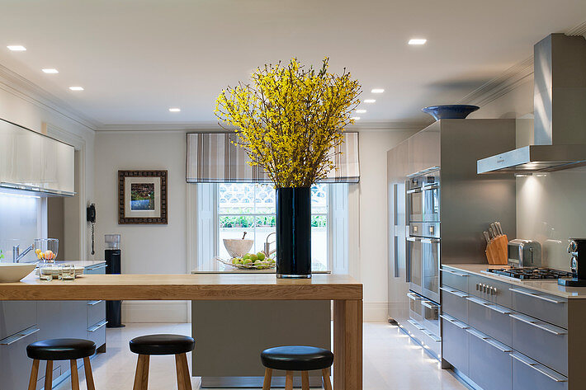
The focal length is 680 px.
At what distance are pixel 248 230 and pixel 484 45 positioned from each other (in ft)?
14.7

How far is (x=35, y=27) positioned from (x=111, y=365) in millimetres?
3005

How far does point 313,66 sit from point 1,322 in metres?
3.09

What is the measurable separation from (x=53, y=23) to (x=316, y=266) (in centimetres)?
301

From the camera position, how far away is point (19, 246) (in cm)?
602

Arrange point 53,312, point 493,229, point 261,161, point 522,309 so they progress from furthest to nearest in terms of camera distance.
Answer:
1. point 493,229
2. point 53,312
3. point 522,309
4. point 261,161

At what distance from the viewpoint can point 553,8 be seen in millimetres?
4130

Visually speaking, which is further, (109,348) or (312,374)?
(109,348)

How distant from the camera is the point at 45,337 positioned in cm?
461

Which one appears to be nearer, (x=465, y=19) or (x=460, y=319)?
(x=465, y=19)

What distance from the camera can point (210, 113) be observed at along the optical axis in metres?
7.84

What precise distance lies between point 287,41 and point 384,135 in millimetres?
4052

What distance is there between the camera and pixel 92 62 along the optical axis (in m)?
5.30

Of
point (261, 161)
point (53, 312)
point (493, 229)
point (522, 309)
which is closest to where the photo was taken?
point (261, 161)

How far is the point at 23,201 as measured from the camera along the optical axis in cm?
618

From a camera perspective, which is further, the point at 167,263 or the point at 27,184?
the point at 167,263

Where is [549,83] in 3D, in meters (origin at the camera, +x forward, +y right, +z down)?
(4.62, 1.70, -0.74)

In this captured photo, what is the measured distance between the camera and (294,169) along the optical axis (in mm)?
3335

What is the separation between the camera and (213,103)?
7.18 meters

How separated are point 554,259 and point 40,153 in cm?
423

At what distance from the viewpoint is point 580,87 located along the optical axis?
459 cm

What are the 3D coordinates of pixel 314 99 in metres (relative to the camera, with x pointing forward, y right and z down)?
(3.20, 0.10, -0.45)

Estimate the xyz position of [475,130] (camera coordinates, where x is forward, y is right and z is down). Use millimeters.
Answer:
(5866, 1552, -545)
